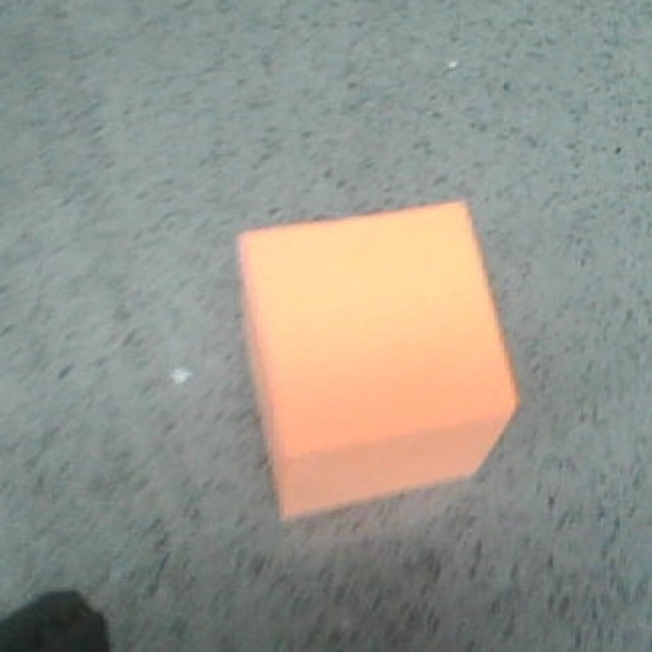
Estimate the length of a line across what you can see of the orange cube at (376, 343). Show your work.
Actual size: about 7.7 cm
Edge pixels: (352, 219), (406, 489)
Size in the image = sqrt((406 - 352)^2 + (489 - 219)^2) = 275 px
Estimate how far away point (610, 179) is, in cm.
34.4
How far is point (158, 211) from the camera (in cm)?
31.1
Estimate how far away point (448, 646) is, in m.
0.282
